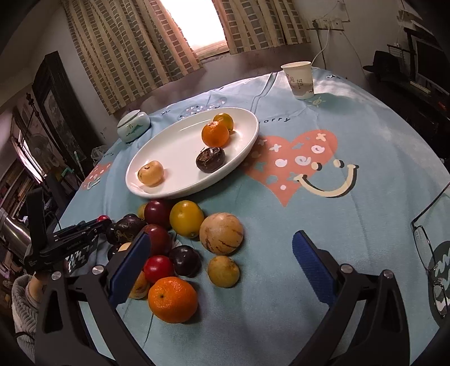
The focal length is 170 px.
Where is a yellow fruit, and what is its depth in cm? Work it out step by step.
Position in the image: (186, 218)
Endpoints: (180, 234), (192, 201)
Size in pixels = √((192 − 180)² + (234 − 201)²) = 35 px
True size ≈ 3.7 cm
Distance = focal length × true size / size in pixels = 170 × 3.7 / 35 = 18.0 cm
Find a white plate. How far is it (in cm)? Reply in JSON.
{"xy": [177, 146], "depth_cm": 35.6}
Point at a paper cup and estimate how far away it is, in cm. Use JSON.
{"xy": [299, 73], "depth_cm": 28.8}
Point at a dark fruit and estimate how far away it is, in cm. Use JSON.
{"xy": [185, 258], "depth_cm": 14.9}
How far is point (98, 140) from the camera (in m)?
1.409
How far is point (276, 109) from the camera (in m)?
0.330
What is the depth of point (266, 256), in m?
0.143
